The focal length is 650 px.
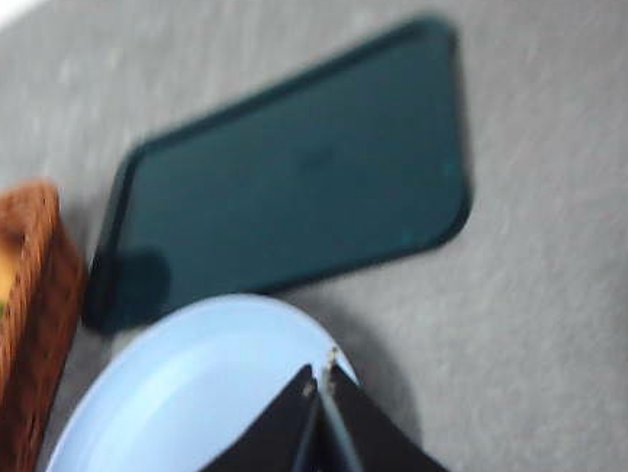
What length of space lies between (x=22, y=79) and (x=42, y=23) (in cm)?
9.6

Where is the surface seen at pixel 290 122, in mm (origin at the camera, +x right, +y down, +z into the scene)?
(-15, -71, 413)

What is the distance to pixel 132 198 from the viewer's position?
0.47m

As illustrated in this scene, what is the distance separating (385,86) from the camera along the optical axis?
38.1 centimetres

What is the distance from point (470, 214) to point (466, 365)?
7.6 centimetres

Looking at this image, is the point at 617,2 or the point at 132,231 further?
the point at 132,231

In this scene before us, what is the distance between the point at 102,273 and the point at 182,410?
14.1 centimetres

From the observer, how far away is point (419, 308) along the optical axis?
0.30 meters

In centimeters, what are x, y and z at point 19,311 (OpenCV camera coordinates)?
(-16.6, 4.3, 37.2)

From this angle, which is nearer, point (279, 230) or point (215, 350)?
point (215, 350)

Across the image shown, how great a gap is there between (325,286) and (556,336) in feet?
0.39

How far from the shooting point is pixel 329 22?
45.4cm

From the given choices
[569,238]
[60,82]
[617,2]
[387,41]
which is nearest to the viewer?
[569,238]

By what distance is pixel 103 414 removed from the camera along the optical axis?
35.5 centimetres

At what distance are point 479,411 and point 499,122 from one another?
0.482ft

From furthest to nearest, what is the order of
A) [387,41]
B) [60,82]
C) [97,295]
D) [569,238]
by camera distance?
[60,82], [97,295], [387,41], [569,238]

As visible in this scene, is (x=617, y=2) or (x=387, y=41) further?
(x=387, y=41)

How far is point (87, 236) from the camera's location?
1.605ft

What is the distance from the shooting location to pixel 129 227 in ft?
1.50

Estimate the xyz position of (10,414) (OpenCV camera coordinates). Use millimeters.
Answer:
(-171, 101, 370)

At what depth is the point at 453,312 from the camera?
0.953 ft

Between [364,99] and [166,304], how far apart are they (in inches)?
6.70

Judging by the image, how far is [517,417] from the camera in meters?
0.25
